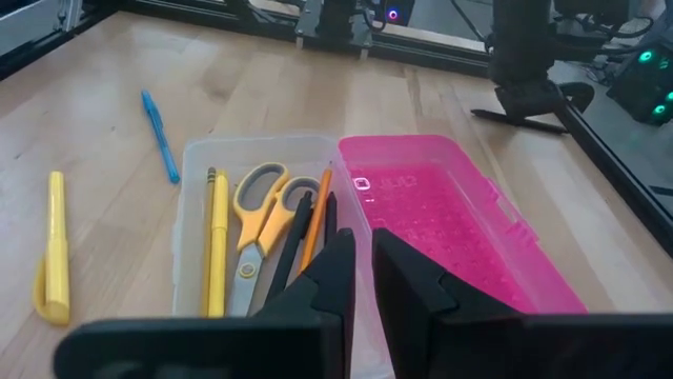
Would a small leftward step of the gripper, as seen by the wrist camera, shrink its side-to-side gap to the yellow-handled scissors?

yes

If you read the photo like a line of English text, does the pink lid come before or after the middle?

after

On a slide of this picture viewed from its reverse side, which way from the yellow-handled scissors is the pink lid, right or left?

left

